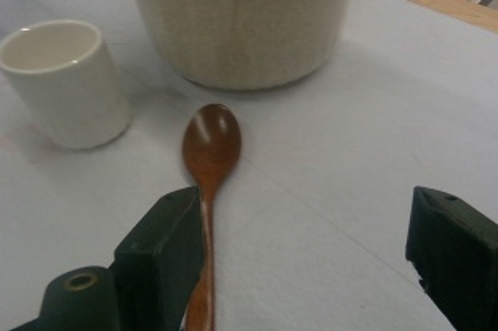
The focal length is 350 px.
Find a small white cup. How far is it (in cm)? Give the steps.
Position in the image: (52, 56)
Endpoints: (39, 25), (90, 145)
Span in the image = √((90 − 39)² + (145 − 25)²) = 130 px
Real span ≈ 8.6 cm
Distance = focal length × real span ÷ span in the image = 350 × 8.6 ÷ 130 = 23.2 cm
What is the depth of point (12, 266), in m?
0.199
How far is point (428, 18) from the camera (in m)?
0.369
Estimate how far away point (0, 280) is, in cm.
19.4
